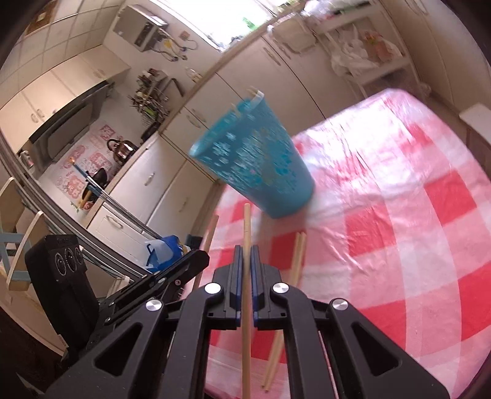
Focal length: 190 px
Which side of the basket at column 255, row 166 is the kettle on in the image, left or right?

left

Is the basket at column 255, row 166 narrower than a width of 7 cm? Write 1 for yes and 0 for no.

0

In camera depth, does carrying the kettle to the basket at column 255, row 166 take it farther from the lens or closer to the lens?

closer

